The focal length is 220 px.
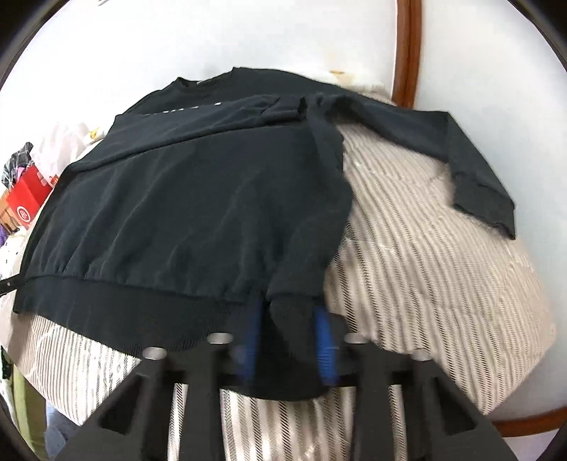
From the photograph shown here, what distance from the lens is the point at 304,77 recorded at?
0.454 m

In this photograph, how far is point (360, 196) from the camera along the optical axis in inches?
8.17

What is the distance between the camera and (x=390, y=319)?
5.06 inches

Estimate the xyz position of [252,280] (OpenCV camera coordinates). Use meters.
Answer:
(-0.025, 0.029, 0.156)

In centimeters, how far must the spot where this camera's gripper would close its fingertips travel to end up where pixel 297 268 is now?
2.7

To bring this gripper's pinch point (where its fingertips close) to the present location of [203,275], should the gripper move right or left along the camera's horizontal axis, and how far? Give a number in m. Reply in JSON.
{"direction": "left", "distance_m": 0.067}

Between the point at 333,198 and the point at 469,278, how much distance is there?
14.8 centimetres

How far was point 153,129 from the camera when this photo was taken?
1.165ft

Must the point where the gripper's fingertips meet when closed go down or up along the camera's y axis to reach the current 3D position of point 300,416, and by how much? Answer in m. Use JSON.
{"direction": "down", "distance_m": 0.067}

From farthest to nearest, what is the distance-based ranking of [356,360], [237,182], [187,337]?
[237,182]
[187,337]
[356,360]

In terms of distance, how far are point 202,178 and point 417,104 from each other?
666 mm

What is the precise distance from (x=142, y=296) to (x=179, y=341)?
0.183ft

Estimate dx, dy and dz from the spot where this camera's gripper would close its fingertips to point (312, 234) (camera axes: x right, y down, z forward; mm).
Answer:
(18, -41, 41)

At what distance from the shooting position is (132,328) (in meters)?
0.135

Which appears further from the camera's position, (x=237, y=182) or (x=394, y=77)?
(x=394, y=77)

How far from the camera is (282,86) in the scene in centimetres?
44.7

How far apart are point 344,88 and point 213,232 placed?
56.4 cm

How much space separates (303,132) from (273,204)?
0.430 ft

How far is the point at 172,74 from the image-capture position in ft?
1.494

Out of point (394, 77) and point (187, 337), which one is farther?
point (394, 77)

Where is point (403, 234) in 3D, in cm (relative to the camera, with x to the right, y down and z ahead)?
(10.2, -0.5, 17.3)

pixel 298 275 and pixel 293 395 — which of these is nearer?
pixel 293 395

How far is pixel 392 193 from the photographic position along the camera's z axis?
0.686 feet

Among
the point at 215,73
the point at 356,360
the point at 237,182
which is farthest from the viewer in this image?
the point at 215,73

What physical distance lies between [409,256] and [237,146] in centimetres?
22.5

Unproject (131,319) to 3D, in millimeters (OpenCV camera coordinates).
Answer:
(-129, 66, 139)

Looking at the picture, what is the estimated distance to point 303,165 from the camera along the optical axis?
0.751 ft
